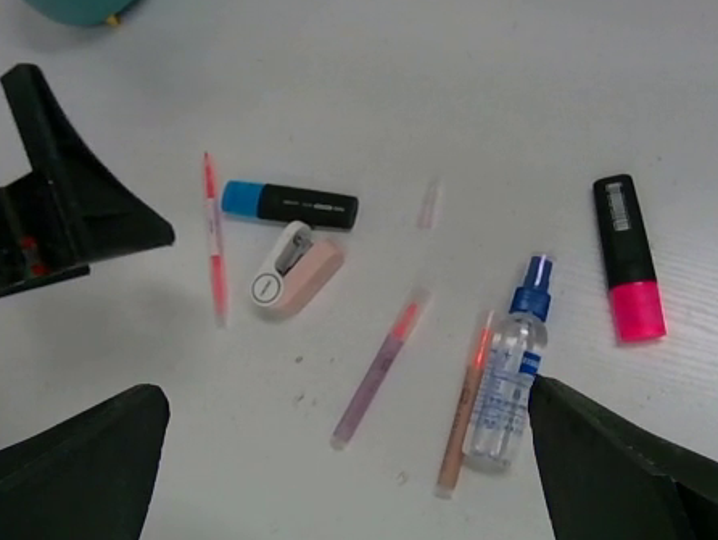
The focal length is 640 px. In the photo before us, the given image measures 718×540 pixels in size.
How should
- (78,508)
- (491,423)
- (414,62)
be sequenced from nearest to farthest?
1. (78,508)
2. (491,423)
3. (414,62)

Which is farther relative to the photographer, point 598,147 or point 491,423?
point 598,147

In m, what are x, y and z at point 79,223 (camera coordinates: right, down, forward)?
(-0.137, -0.023, 0.315)

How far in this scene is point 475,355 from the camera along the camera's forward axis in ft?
1.320

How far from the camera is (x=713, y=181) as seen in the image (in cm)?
39.0

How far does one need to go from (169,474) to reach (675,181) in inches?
15.46

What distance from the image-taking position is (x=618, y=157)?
414 millimetres

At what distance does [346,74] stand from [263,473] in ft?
0.992

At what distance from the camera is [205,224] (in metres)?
0.501

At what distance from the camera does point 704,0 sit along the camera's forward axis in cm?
42.8

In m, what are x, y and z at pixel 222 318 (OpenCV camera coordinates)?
(-0.100, 0.036, 0.471)

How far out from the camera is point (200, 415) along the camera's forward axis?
45.3 cm

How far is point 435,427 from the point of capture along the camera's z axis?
39.8cm

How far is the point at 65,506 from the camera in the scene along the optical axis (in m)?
0.099

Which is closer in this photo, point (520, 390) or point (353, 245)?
point (520, 390)

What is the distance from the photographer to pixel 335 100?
49.6cm

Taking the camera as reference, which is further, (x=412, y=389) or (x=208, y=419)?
(x=208, y=419)

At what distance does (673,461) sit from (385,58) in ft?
1.461

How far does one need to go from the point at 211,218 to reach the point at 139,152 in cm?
10.2

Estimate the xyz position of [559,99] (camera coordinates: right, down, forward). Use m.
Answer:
(0.137, -0.116, 0.439)

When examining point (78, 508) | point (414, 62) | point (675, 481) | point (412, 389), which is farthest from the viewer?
point (414, 62)

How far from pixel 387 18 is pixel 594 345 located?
29.5 centimetres

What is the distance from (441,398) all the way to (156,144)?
321 mm
